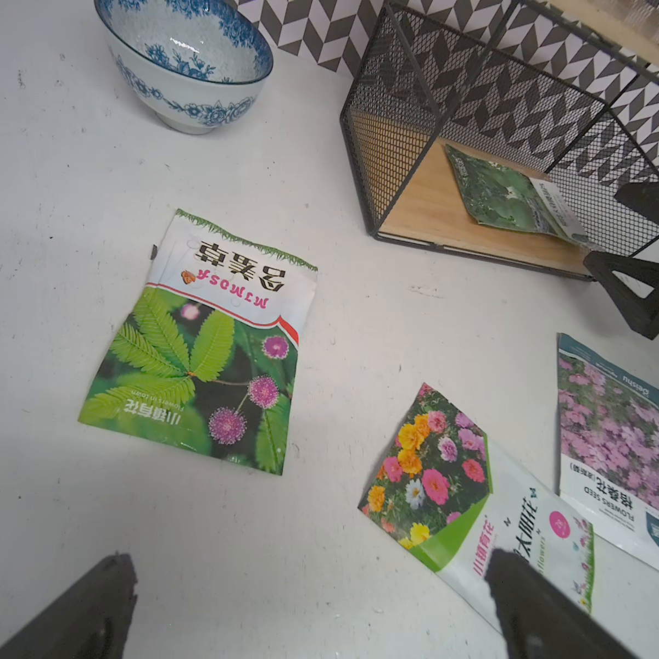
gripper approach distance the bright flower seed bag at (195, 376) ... 11.6 centimetres
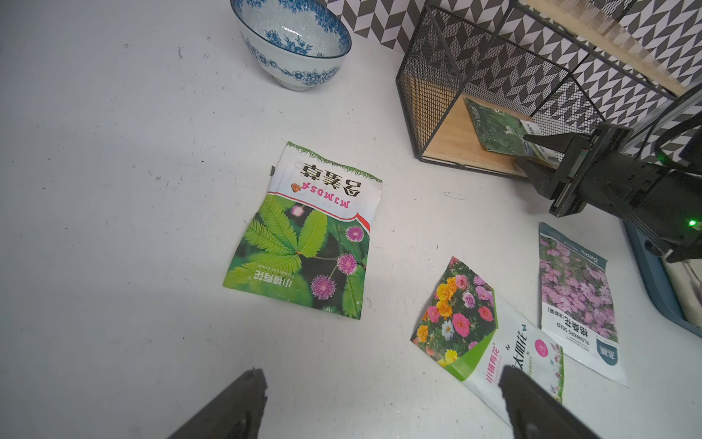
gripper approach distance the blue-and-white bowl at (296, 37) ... 30.4 centimetres
